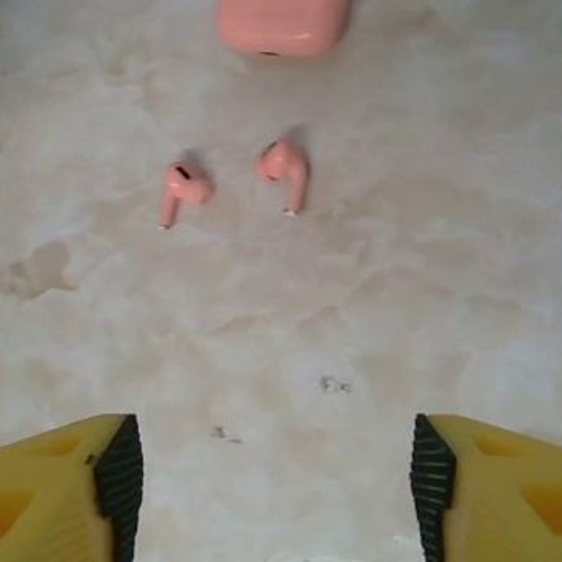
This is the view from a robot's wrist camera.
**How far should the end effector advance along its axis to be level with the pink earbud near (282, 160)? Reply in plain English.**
The remaining forward travel before the fingers are even with the pink earbud near (282, 160) is 17.9 cm.

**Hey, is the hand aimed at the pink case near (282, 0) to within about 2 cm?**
No.

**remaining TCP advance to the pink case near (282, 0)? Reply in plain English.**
To be level with the pink case near (282, 0), the gripper must still advance 21.1 cm.

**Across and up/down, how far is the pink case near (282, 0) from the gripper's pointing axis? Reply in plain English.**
To line the gripper up with the pink case near (282, 0) in its own frame, it should move 0.4 cm right and 3.2 cm up.

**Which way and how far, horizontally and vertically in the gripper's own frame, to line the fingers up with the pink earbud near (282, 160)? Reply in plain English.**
Aligning the claw with the pink earbud near (282, 160) in the gripper's own frame takes 0.4 cm right and 2.7 cm down.

